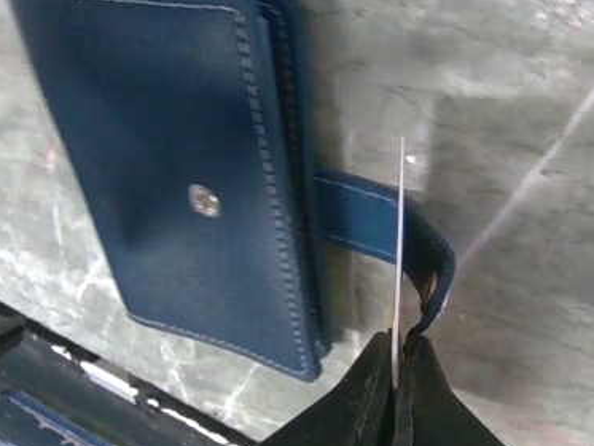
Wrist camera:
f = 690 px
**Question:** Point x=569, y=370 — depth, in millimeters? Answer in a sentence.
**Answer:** Looking through the camera, point x=569, y=370 is about 158 millimeters away.

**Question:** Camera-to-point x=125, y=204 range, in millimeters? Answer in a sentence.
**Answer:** The camera sees point x=125, y=204 at a depth of 193 millimeters.

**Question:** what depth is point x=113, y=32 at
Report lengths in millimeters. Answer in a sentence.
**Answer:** From the lens, point x=113, y=32 is about 159 millimeters away.

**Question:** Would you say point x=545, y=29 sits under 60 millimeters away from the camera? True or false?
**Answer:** false

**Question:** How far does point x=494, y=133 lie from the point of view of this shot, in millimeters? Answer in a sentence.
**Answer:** Measured from the camera, point x=494, y=133 is 138 millimeters away.

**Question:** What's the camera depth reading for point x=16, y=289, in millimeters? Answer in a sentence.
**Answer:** Point x=16, y=289 appears at a camera distance of 312 millimeters.

